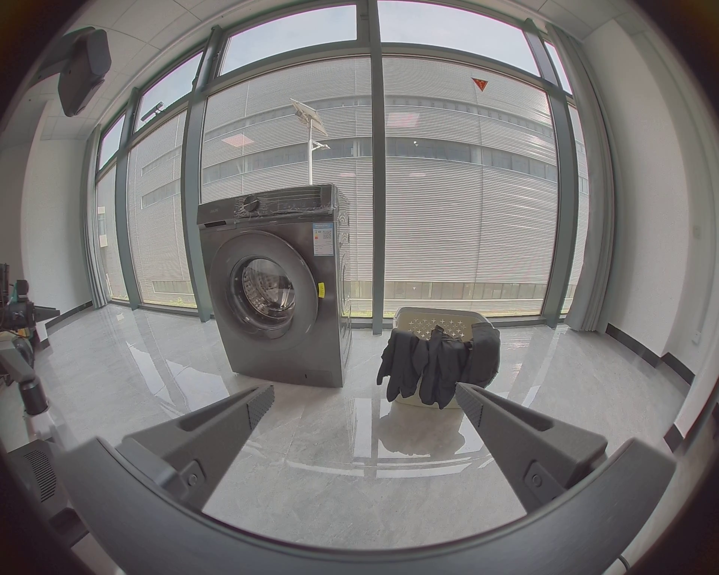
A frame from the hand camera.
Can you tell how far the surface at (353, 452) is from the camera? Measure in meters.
Approximately 0.535 meters.
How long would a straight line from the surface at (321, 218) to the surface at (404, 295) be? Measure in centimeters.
About 92.5 centimeters.
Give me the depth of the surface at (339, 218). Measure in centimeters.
Around 67.8 centimeters.
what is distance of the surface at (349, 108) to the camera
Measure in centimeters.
It's 100.4 centimeters away.
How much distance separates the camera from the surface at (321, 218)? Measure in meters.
Around 0.601 meters.
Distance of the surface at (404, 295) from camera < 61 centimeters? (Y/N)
N
